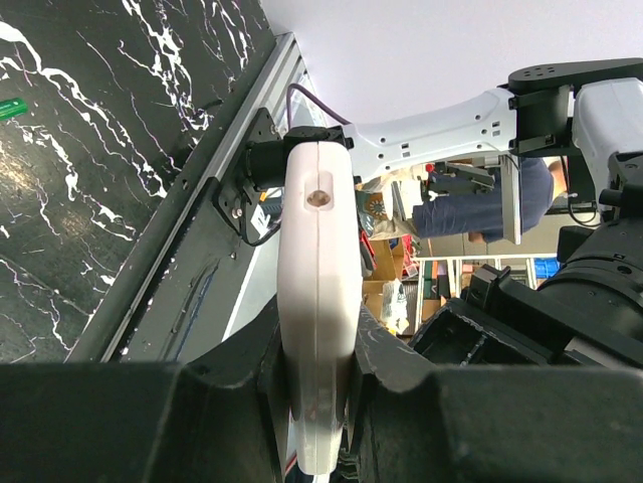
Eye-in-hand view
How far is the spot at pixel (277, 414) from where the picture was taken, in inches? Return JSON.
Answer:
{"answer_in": 3.4}
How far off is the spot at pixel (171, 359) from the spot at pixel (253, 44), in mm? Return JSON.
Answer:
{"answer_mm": 454}
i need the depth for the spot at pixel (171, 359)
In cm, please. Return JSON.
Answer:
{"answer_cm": 39.2}
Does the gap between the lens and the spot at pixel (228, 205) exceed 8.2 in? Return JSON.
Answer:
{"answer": true}
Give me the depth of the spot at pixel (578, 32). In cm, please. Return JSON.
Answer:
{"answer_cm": 61.2}
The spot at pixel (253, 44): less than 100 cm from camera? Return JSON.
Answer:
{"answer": true}
